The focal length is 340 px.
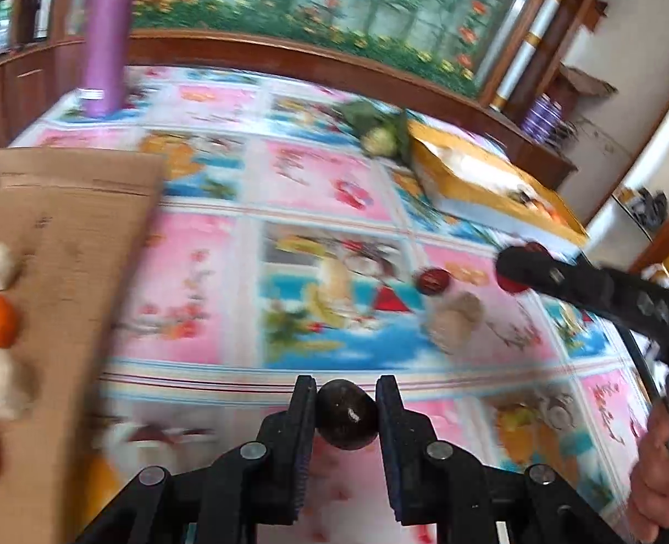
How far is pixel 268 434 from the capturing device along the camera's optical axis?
85 millimetres

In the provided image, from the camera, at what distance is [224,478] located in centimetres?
6.4

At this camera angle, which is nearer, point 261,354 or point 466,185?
point 261,354

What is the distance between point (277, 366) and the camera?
184mm

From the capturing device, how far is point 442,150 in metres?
0.483

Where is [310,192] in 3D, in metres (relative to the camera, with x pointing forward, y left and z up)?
(0.311, 0.023, 0.074)

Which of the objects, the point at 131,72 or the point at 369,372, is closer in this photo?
the point at 369,372

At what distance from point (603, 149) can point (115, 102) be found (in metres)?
1.858

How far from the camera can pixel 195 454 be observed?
13.5 centimetres

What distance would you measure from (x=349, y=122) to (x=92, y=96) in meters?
0.359

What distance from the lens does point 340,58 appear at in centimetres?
106.1

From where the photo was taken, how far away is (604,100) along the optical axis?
115.0cm

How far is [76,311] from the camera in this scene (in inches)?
6.21

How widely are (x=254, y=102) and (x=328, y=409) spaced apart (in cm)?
44.6

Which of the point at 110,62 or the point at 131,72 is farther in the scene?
the point at 131,72

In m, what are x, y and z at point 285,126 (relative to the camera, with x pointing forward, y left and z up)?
(0.407, 0.065, 0.189)

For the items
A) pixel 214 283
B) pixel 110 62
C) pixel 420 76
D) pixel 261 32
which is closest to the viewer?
pixel 214 283

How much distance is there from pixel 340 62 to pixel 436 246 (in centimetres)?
106.8

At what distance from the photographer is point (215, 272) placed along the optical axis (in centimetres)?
21.7

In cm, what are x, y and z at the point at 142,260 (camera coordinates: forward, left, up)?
(20.3, 13.0, 0.9)

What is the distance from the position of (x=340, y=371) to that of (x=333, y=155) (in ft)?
0.891

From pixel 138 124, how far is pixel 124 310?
0.887 feet

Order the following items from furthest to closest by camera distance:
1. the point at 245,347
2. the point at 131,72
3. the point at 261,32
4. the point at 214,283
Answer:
the point at 261,32, the point at 131,72, the point at 214,283, the point at 245,347
